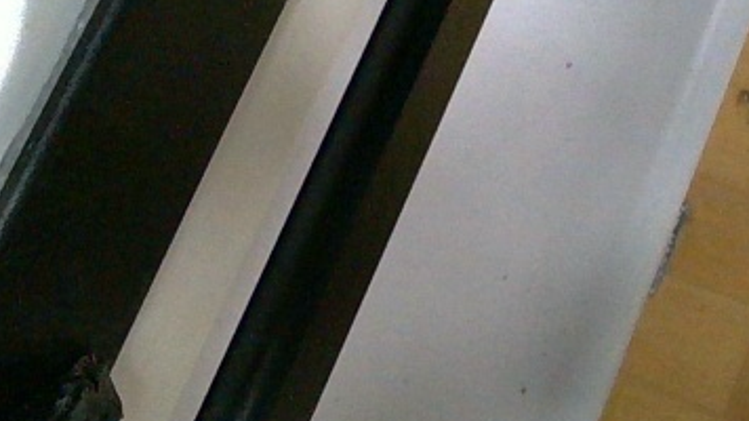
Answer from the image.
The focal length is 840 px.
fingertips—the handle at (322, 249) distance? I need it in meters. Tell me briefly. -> approx 0.020 meters
